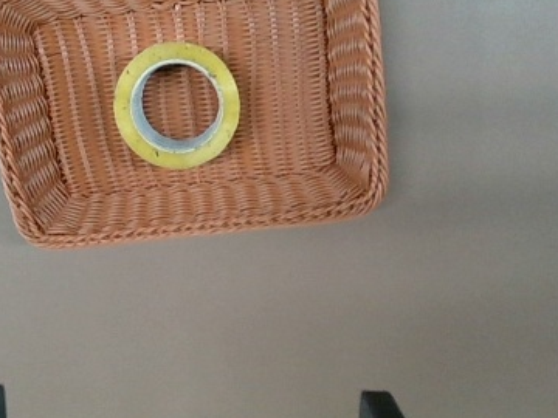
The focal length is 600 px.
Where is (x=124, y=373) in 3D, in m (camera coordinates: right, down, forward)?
(-0.170, 0.182, 0.652)

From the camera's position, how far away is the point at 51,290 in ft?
2.034

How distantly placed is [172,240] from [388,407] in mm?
495

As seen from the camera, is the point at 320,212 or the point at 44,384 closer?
the point at 320,212

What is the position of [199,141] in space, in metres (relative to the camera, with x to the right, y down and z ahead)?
(-0.075, -0.063, 0.557)

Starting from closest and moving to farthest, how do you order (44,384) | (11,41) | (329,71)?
(11,41) → (329,71) → (44,384)

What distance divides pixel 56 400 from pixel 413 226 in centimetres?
43.3

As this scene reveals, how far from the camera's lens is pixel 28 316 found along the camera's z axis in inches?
24.63

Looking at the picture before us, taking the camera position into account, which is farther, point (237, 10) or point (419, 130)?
point (419, 130)

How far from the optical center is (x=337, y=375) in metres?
0.673

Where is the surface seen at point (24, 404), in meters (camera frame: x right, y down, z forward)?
(-0.286, 0.220, 0.651)

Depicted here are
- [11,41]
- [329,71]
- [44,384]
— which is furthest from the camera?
[44,384]

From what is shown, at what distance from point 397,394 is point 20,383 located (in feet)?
1.373

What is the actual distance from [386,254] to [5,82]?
411mm

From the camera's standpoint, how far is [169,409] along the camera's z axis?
66.7cm

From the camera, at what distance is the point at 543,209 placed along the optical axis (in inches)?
25.34

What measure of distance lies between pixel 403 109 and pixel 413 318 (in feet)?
0.736

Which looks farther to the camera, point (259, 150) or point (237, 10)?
point (259, 150)

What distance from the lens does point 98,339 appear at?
639mm

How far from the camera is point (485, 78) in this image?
1.979ft

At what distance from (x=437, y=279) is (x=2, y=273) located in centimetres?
46.0

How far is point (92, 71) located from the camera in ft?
1.845

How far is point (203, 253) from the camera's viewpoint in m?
0.625
